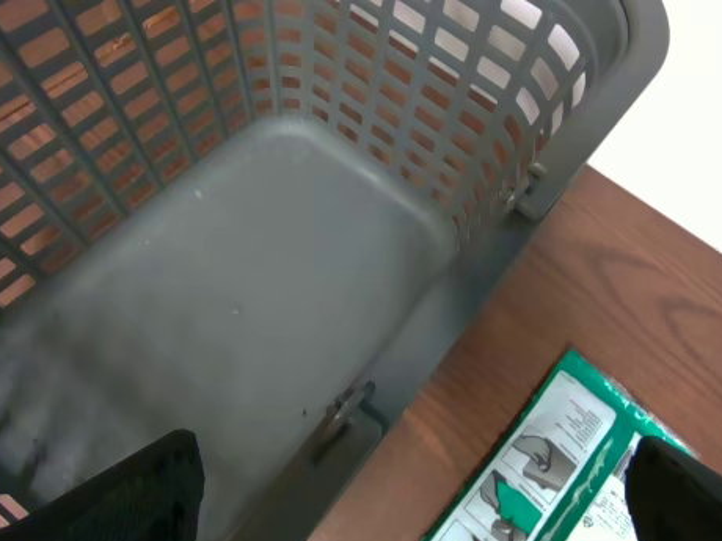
Prompt: The green pack seen at [537, 511] stays where it is. Does the grey basket seen at [277, 295] need to move up or down in the image to get there?
Options: down | up
Response: down

Prompt: The green pack seen at [537, 511] is where the grey basket seen at [277, 295] has to end up. Which way does it move, left or right?
Options: right | left
Response: right

Prompt: Along the gripper's pointing axis, does a displacement of 0.7m bring the fingertips beyond the plane level with the grey basket seen at [277, 295]?
Options: Yes | No
Response: Yes

